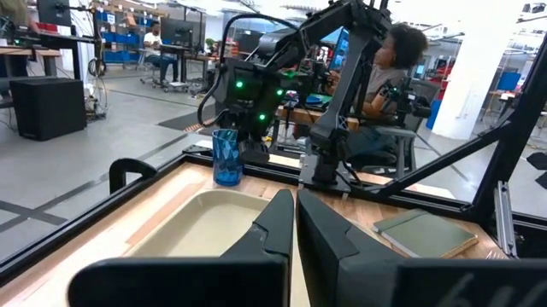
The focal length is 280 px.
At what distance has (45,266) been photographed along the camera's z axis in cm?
35.9

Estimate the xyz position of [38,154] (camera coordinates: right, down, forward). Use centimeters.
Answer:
(-207.8, -0.8, 240.3)

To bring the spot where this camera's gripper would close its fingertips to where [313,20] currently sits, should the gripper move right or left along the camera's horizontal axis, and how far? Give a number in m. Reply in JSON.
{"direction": "right", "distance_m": 0.060}

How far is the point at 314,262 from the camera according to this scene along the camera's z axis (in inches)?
3.03

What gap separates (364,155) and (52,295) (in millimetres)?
1546

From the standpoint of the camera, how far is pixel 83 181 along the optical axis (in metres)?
2.10

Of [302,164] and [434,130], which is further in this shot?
[434,130]

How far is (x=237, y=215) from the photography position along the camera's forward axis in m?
0.53

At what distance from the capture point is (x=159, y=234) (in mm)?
420

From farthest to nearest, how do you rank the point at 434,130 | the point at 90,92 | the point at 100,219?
the point at 434,130 → the point at 90,92 → the point at 100,219

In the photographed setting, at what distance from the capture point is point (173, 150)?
2.88 m

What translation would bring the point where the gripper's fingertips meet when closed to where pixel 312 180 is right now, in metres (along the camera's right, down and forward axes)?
(0.080, 0.041, 0.568)

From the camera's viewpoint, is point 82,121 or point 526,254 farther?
point 82,121

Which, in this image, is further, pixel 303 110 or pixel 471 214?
pixel 303 110

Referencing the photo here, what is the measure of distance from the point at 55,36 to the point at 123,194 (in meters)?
4.00

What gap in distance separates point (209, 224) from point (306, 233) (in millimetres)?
439

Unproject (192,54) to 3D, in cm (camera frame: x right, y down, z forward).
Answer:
(-158.9, -195.6, 529.9)

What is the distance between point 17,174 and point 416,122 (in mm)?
2839

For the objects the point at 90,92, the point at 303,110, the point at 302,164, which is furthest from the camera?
the point at 90,92

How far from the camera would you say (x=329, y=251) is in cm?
6.4

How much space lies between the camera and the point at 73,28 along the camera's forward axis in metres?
3.53

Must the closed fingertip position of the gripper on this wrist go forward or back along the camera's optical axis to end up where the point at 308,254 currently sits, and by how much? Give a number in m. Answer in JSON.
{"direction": "back", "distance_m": 0.027}

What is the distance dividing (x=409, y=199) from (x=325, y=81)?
4.211 ft

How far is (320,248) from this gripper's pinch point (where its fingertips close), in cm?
3.9

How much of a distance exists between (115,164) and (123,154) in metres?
2.32

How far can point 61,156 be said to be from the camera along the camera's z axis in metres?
2.44

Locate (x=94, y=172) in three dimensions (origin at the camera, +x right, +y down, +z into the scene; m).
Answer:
(-1.481, 0.140, 2.246)
